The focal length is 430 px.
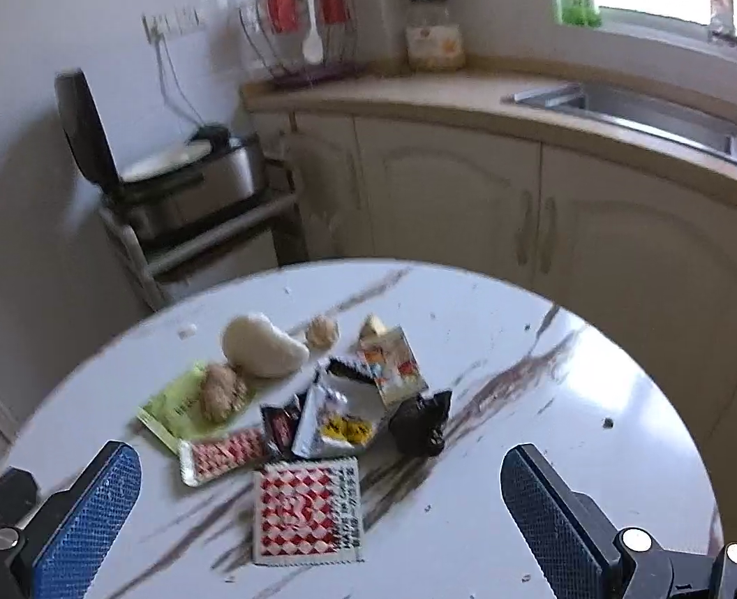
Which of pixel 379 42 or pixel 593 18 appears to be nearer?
pixel 593 18

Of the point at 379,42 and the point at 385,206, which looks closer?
the point at 385,206

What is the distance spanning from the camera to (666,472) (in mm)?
220

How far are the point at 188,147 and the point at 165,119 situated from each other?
15.4cm

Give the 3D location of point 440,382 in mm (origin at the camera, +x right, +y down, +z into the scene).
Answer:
(55, 61, 317)

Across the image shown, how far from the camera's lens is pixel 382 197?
923mm

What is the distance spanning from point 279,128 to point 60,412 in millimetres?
939

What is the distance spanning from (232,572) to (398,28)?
1317 mm

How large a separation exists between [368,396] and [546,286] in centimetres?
54.7

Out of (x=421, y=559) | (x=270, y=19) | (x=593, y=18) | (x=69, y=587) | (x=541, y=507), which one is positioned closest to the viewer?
(x=69, y=587)

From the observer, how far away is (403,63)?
114.0 cm

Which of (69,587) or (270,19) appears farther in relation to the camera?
(270,19)

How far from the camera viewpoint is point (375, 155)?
0.87 m

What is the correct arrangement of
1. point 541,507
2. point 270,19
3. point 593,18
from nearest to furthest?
point 541,507
point 593,18
point 270,19

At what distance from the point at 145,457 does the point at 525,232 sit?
65.5 centimetres

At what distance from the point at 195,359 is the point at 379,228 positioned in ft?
2.22

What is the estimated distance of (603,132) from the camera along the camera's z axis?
51.8 centimetres

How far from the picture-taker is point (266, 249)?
1.05m

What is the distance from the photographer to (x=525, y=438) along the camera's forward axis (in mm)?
266

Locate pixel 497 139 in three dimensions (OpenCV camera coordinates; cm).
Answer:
(21.6, -26.0, 64.9)

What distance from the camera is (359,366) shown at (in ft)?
1.01

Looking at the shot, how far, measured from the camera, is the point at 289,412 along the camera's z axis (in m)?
0.28

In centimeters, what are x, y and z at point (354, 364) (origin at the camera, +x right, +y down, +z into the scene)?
(-1.0, 4.7, 30.8)
